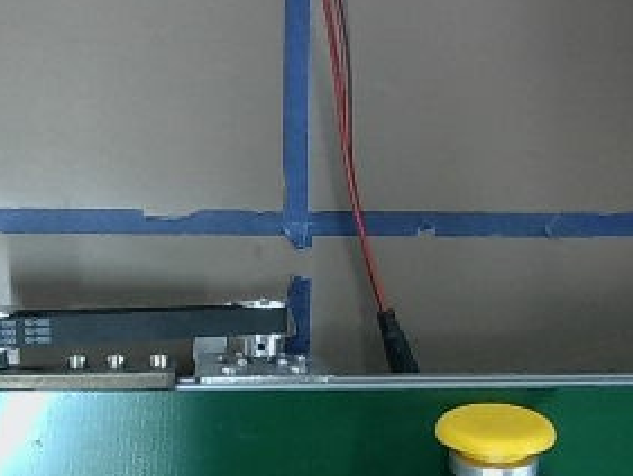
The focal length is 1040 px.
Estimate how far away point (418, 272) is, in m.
0.430
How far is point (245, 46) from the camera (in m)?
0.415
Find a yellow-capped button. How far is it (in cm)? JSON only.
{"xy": [497, 436], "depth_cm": 34.6}
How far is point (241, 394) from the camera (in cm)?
36.0
